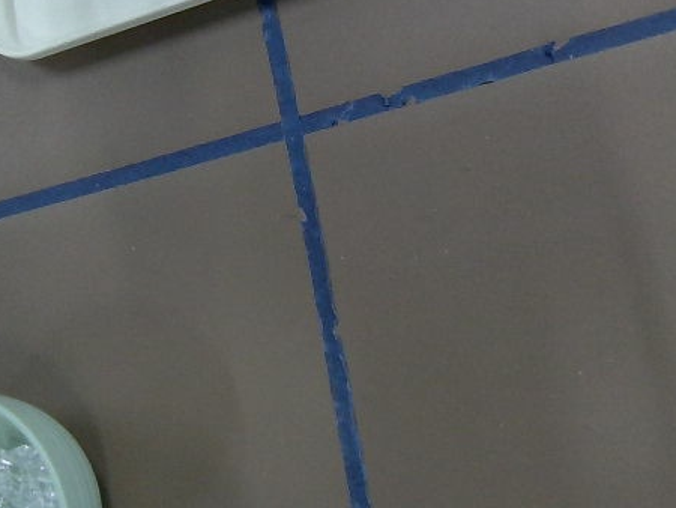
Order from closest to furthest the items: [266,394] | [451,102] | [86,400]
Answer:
[451,102]
[266,394]
[86,400]

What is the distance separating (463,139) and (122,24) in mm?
193

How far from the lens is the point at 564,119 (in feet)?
1.017

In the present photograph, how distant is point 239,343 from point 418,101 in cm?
14.9

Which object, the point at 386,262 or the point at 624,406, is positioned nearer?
the point at 624,406

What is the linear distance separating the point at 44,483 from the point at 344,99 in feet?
0.810

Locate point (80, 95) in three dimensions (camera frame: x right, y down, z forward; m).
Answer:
(-0.142, -0.088, 0.391)

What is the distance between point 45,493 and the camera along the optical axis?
0.367 m

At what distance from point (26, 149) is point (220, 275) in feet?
0.462

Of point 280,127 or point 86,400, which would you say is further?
point 86,400

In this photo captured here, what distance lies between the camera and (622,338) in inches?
11.75

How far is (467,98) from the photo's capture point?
1.063 feet

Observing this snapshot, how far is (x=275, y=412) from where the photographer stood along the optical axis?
13.62 inches

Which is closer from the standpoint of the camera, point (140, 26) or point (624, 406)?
point (624, 406)

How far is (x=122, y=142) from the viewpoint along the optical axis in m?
0.381

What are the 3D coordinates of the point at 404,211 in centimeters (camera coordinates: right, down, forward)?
(3.2, -2.1, 33.1)

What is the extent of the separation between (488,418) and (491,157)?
0.394 feet

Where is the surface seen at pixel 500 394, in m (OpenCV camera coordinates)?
(0.074, 0.064, 0.313)

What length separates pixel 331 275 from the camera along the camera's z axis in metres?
0.341

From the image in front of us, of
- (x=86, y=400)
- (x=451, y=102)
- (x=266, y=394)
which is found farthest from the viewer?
(x=86, y=400)

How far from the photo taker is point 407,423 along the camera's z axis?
1.069ft

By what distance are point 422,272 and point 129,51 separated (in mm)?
202

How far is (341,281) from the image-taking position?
1.112 ft
